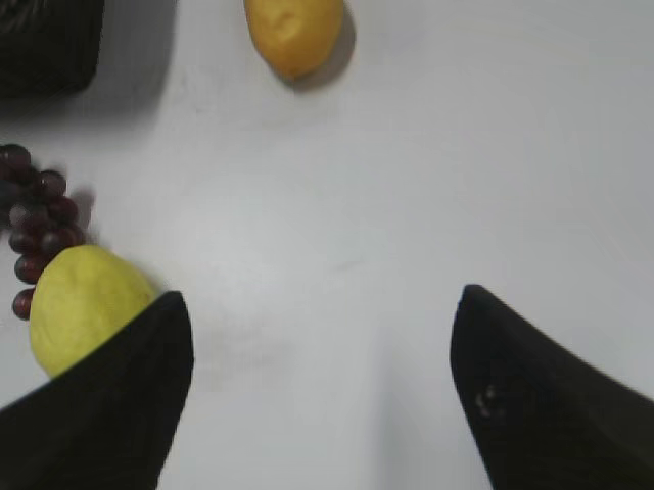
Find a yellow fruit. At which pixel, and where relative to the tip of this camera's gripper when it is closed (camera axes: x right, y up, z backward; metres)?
(83, 307), offset (-0.121, -0.015, -0.130)

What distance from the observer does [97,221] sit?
0.321 m

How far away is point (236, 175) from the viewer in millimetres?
319

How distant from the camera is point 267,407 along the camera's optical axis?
0.925 feet

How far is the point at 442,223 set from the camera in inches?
11.66

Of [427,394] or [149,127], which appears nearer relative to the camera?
[427,394]

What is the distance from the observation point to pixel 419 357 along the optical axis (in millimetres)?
279

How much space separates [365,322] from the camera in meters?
0.287

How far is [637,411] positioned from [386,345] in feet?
0.709

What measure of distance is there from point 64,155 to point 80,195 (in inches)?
1.25

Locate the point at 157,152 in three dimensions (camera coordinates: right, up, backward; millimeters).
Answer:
(-112, 48, -329)

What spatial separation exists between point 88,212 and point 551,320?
286 mm

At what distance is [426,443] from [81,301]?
0.631 ft

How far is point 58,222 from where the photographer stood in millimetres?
308

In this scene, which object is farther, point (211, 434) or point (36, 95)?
point (36, 95)

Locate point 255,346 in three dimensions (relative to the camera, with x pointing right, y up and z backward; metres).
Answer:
(-0.042, -0.070, -0.290)

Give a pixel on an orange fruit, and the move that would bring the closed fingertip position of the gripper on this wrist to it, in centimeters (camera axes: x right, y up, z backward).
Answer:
[293, 34], offset (-2.0, 14.2, -18.3)

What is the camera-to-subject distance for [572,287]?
0.279 metres

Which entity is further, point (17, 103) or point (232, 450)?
point (17, 103)
